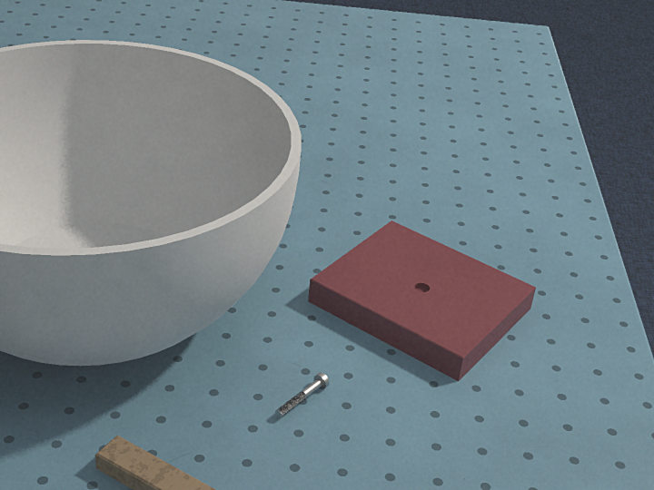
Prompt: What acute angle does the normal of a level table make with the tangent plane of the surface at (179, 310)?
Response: about 13 degrees

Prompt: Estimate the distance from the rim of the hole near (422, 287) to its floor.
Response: about 3 mm

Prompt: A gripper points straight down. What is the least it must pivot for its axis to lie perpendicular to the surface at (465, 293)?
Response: about 0 degrees

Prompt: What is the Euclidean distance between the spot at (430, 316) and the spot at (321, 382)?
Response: about 69 mm

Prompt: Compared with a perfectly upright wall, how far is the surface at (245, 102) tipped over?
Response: about 3 degrees

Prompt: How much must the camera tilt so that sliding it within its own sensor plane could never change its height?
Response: about 55 degrees

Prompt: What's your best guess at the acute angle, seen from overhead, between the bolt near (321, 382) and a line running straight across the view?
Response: about 50 degrees

